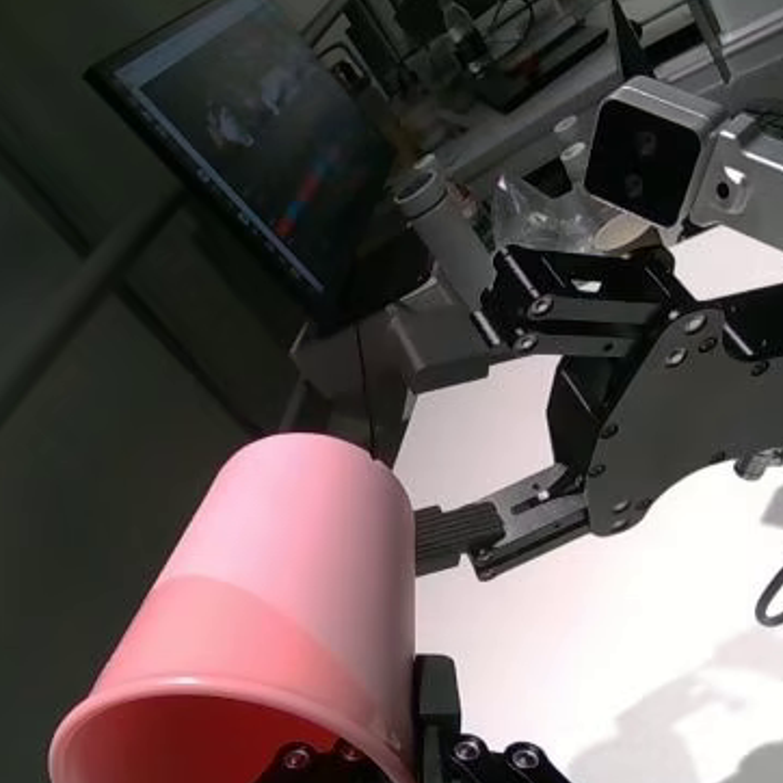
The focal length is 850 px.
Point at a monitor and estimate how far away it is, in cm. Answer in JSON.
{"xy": [247, 122], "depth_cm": 112.0}
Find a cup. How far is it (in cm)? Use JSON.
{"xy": [277, 617], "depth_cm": 14.1}
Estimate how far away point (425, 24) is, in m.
3.073
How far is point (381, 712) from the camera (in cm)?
13.8
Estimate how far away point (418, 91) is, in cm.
184.6
